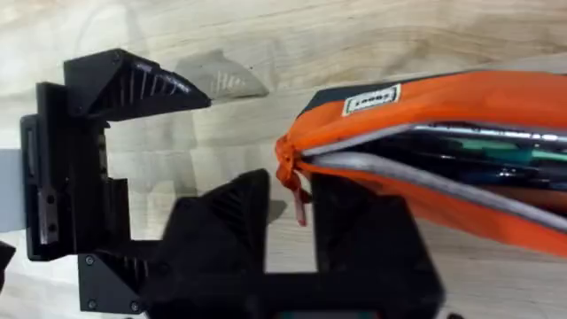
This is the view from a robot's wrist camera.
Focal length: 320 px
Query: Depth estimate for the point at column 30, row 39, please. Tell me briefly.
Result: The z-distance from the camera to the point at column 30, row 39 is 41.6 cm.
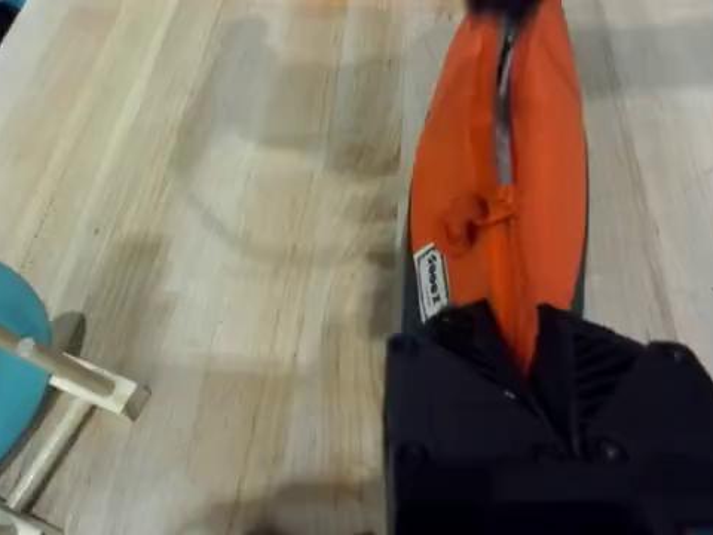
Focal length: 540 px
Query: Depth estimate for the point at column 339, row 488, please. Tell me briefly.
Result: The z-distance from the camera to the point at column 339, row 488 is 23.6 cm.
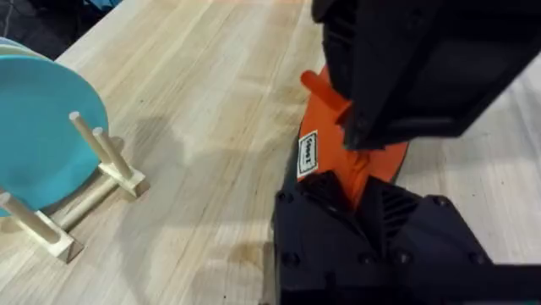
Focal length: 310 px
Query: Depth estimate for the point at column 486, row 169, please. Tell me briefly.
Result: The z-distance from the camera to the point at column 486, row 169 is 28.7 cm.
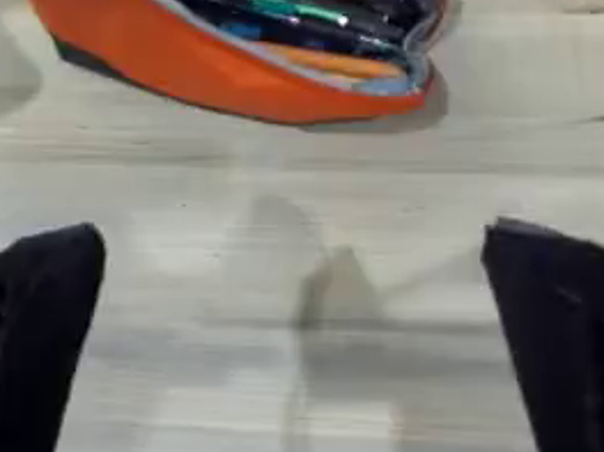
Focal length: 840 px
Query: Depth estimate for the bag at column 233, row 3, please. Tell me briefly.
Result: The z-distance from the camera to the bag at column 233, row 3 is 44.8 cm.
